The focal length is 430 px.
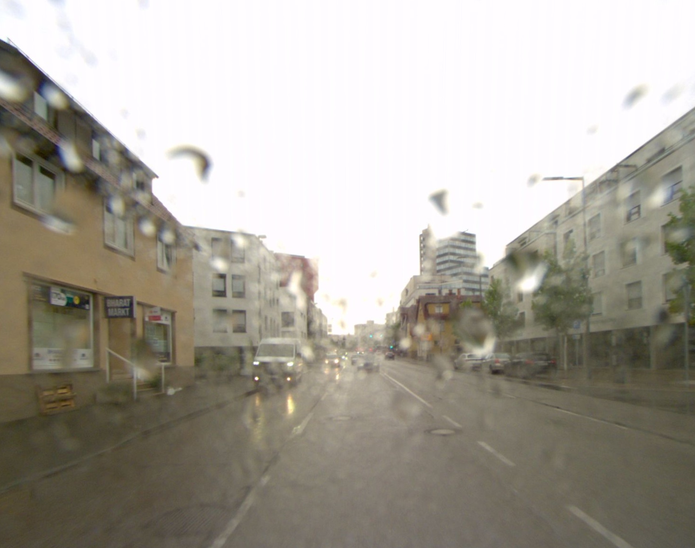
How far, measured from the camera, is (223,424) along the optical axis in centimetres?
1040

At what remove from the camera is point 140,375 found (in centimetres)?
1563

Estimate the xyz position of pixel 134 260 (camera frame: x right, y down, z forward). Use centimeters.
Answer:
(-757, -35, 1621)

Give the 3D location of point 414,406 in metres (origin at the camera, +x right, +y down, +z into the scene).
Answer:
(2.06, 4.03, 12.64)

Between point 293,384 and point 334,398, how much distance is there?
6.24m

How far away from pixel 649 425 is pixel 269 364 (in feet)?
49.8

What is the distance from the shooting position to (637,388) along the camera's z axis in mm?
16332

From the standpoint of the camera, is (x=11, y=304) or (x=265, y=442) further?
(x=11, y=304)

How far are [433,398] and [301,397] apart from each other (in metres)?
4.96

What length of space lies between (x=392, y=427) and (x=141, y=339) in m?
11.0

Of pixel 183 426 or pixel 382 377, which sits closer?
pixel 183 426

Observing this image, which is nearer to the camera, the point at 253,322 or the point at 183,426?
the point at 183,426

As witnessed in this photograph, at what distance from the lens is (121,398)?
507 inches

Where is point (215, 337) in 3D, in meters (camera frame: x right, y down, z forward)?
(-10.16, 5.08, 33.81)

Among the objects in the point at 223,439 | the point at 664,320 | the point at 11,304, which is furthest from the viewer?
the point at 664,320

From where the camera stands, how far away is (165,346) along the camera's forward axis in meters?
19.1

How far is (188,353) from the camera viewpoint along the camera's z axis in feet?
66.5

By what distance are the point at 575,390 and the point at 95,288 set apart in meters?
17.6

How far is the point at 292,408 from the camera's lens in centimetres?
1280

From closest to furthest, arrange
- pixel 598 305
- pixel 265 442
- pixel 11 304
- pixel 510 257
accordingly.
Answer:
1. pixel 265 442
2. pixel 11 304
3. pixel 598 305
4. pixel 510 257

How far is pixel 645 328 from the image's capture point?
2884 centimetres

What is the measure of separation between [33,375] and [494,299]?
38.1 m

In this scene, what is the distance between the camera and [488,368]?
29.0 meters
